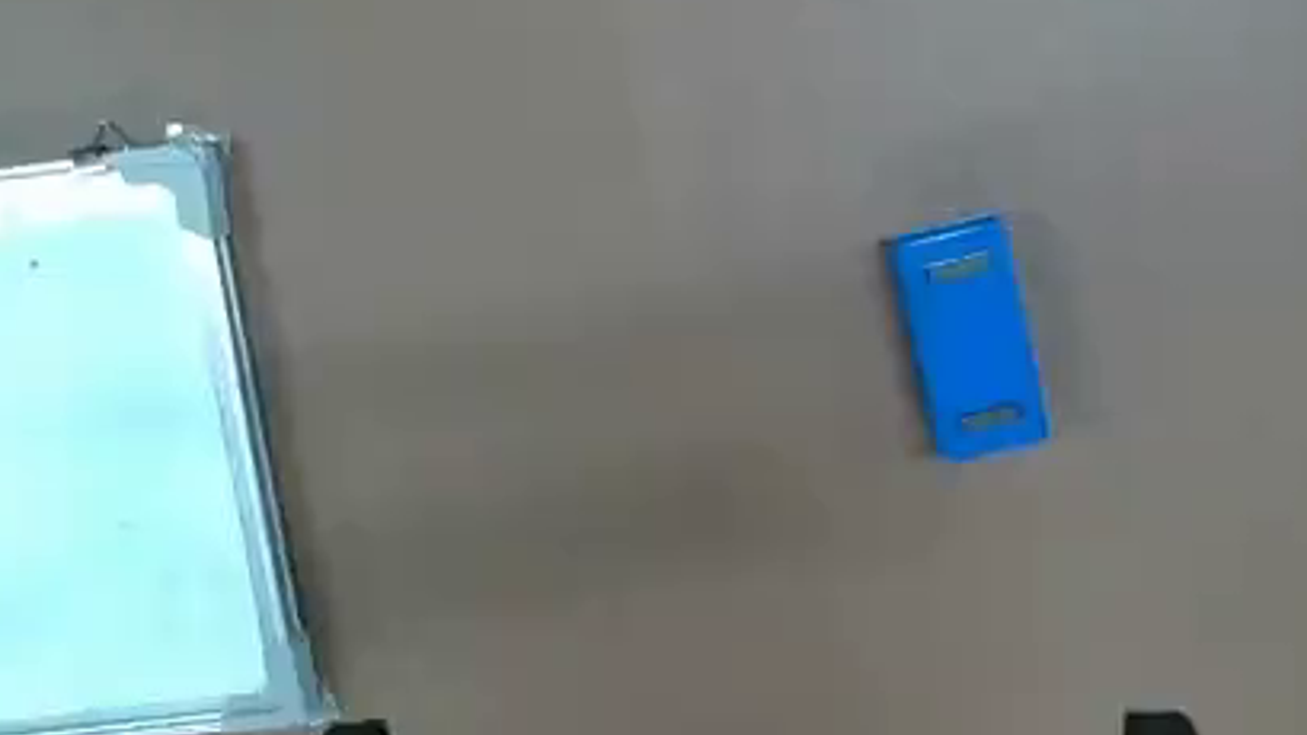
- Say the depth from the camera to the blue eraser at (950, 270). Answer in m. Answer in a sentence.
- The blue eraser at (950, 270) sits 0.567m from the camera.
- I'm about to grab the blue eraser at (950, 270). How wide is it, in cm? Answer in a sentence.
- The blue eraser at (950, 270) is roughly 5.4cm across.
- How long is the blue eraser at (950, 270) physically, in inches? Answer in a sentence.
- Tip to tip, the blue eraser at (950, 270) measures about 4.2in.
